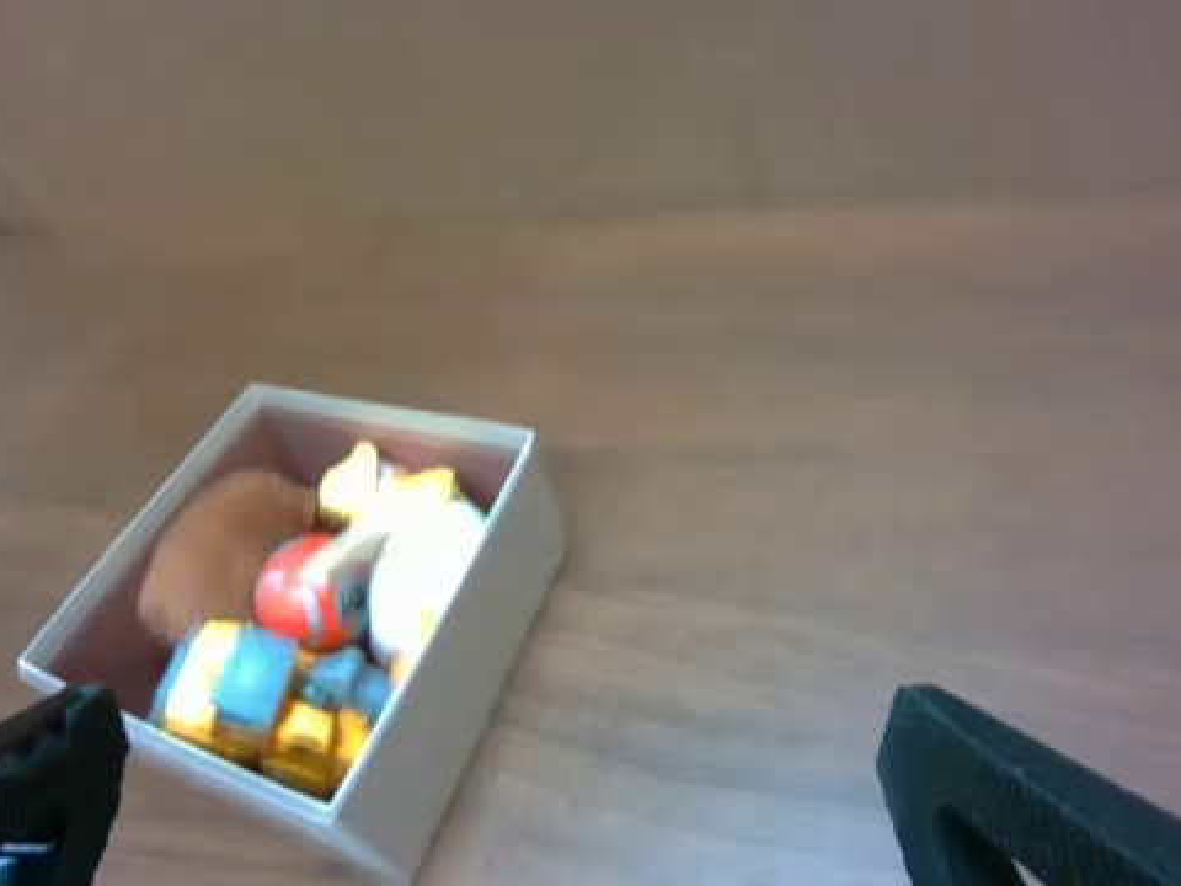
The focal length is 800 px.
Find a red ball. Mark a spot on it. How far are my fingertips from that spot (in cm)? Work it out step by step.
Where the fingertips would meet: pixel (490, 733), depth ~ 9.5 cm
Red ball: pixel (311, 611), depth ~ 38.3 cm
Ahead = object depth - fingertip depth = 38.3 - 9.5 = 28.8 cm
Right of the fingertips ~ -8.7 cm
Down from the fingertips ~ 4.8 cm
Total distance = sqrt(ahead**2 + right**2 + down**2) = sqrt(28.8**2 + (-8.7)**2 + 4.8**2) = 30.5 cm
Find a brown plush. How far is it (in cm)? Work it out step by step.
Pixel: (257, 508)
Edges: (159, 636), (277, 478)
Size in the image = sqrt((277 - 159)**2 + (636 - 478)**2) = 197 px
Actual size ~ 9.9 cm
Distance = focal length * actual size / size in the image = 800 * 9.9 / 197 = 40.2 cm
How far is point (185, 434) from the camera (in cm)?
61.4
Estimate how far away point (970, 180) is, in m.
0.567
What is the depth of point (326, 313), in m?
0.687
